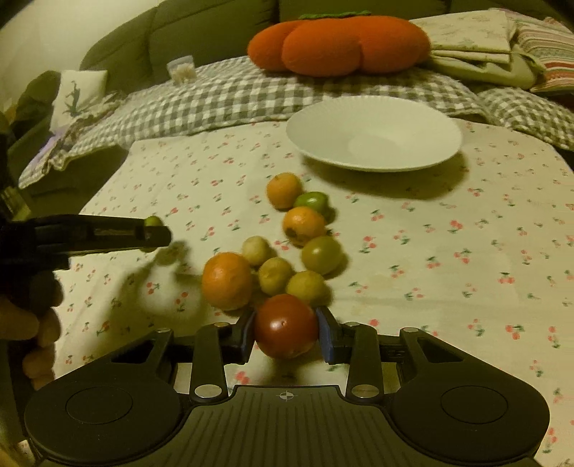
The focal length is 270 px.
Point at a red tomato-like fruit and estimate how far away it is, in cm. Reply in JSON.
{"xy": [286, 325], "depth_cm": 11.8}
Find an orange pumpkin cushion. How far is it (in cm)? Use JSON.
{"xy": [337, 43], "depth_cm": 31.1}
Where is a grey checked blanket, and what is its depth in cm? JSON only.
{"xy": [222, 97], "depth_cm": 41.4}
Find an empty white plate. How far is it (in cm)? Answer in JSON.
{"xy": [373, 136], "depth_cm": 32.0}
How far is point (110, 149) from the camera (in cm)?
50.9
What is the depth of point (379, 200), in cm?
24.0
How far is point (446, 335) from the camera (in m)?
0.15
